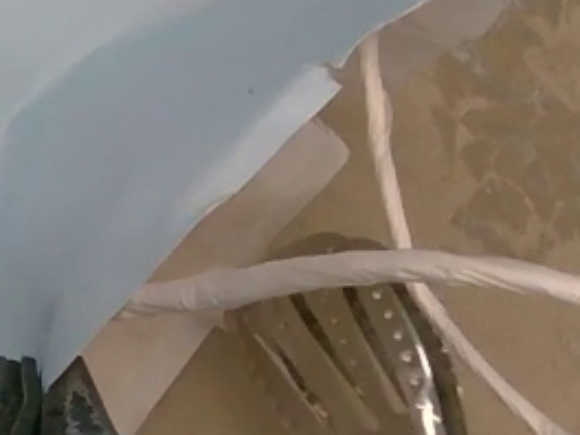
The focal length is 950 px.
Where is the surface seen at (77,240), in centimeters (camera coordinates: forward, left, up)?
(15.0, 3.5, -0.4)

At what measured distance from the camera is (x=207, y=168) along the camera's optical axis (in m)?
0.14

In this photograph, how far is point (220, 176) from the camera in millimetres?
138

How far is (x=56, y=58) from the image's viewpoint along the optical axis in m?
0.20

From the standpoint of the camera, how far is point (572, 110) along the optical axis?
17.21 inches

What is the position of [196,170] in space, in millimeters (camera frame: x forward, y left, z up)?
(141, 14, 7)

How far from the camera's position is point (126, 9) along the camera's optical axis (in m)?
0.19

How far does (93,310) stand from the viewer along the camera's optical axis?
0.13 m

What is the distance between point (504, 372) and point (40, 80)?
26.4 centimetres

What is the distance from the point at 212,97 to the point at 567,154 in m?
0.30

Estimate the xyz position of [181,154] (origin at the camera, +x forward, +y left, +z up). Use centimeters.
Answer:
(14.7, 1.7, 1.0)

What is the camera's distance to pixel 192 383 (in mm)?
332

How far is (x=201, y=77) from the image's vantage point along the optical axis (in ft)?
0.54

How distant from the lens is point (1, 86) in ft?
0.64
